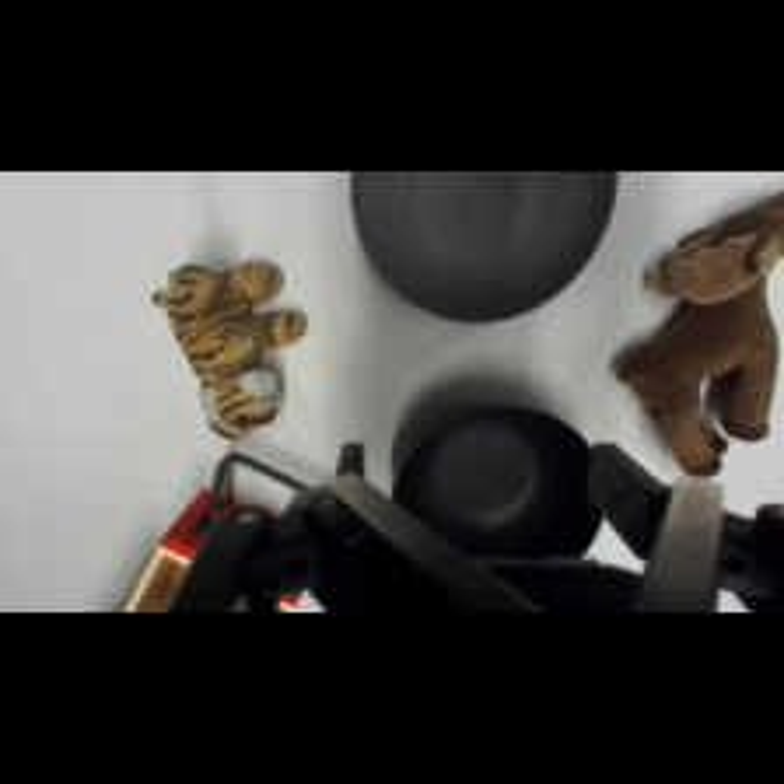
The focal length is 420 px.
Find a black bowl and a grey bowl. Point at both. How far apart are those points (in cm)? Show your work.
Black bowl: at (495, 481), depth ≈ 39.5 cm
Grey bowl: at (484, 236), depth ≈ 34.1 cm
Difference in the image plane ≈ 21.0 cm
Depth difference = 39.5 - 34.1 = 5.4 cm
Total distance = sqrt(difference in the image plane^2 + depth difference^2) = sqrt(21.0^2 + 5.4^2) = 21.7 cm
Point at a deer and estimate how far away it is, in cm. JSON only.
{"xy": [719, 334], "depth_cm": 31.6}
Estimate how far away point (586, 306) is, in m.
0.360
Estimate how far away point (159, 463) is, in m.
0.403
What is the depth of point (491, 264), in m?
0.345
